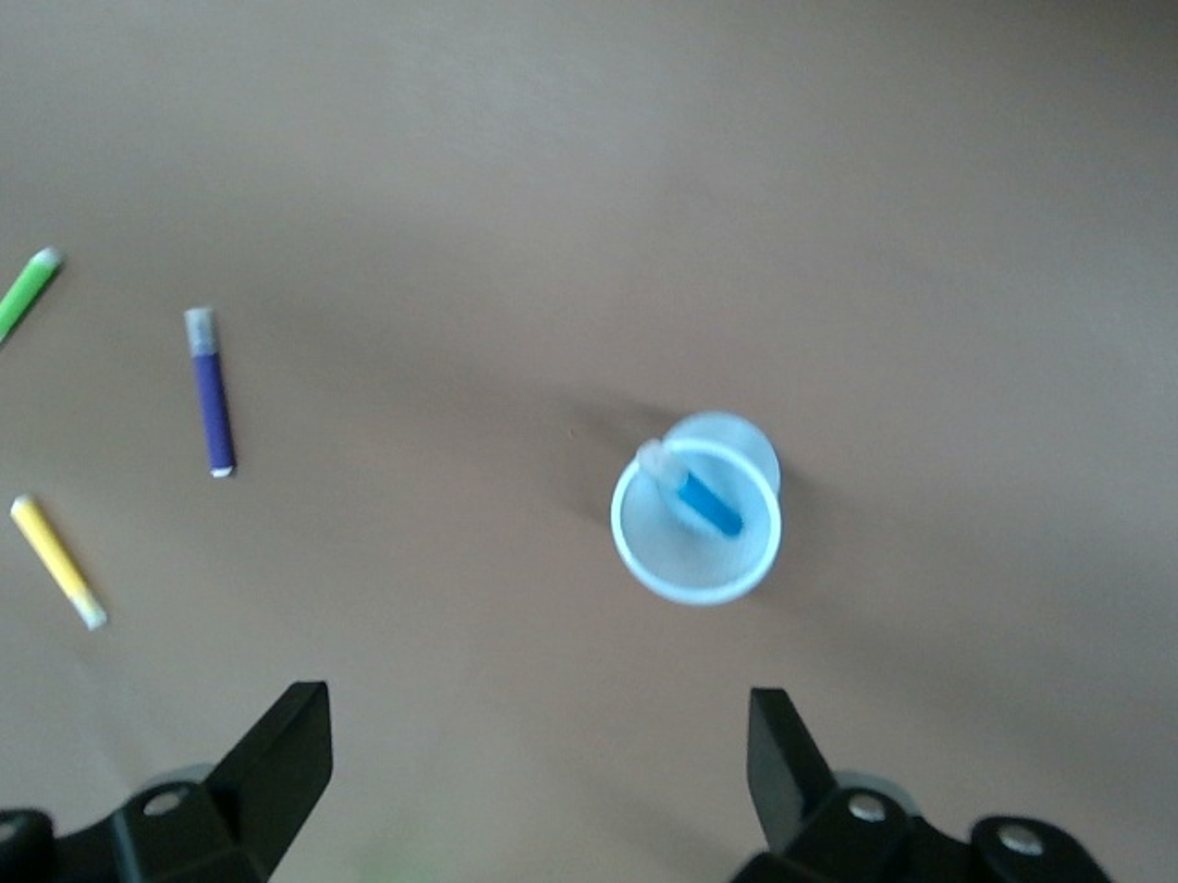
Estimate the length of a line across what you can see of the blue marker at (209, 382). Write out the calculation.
True span ≈ 13.2 cm
Opposite edges: (197, 308), (225, 475)
Span in pixels = √((225 - 197)² + (475 - 308)²) = 169 px
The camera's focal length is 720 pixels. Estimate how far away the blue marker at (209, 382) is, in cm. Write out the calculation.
Distance = focal length × true span / span in pixels = 720 × 13.2 / 169 = 56.2 cm
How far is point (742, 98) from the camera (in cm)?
41.2
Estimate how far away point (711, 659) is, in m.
0.496
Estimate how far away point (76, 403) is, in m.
0.609
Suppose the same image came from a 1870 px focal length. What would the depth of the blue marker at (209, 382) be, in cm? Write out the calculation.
Distance = focal length × true span / span in pixels = 1870 × 13.2 / 169 = 146.1 cm
